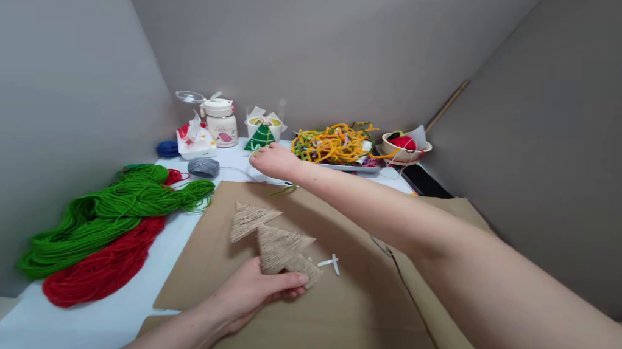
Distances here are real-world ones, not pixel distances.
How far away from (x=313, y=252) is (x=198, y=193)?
0.274 m

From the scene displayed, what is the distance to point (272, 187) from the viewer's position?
17.73 inches

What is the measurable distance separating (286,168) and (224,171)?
0.237 meters

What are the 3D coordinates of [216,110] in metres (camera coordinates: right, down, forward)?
(-0.251, -0.224, 0.455)

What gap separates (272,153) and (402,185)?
0.384 meters

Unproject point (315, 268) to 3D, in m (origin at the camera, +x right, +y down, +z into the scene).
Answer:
(0.003, 0.167, 0.271)

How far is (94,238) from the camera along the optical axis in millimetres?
237

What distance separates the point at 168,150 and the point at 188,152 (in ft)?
0.166

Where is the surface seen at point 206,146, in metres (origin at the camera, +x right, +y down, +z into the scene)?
(-0.286, -0.101, 0.477)

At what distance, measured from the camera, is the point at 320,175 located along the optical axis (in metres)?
0.296

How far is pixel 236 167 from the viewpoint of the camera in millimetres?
491

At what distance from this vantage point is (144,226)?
0.961ft

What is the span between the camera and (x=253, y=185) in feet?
1.445

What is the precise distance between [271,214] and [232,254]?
113mm

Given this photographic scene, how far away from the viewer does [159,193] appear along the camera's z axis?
0.310 metres

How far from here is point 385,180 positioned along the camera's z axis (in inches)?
22.27

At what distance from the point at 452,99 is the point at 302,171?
54.2 cm

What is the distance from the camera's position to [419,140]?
598mm
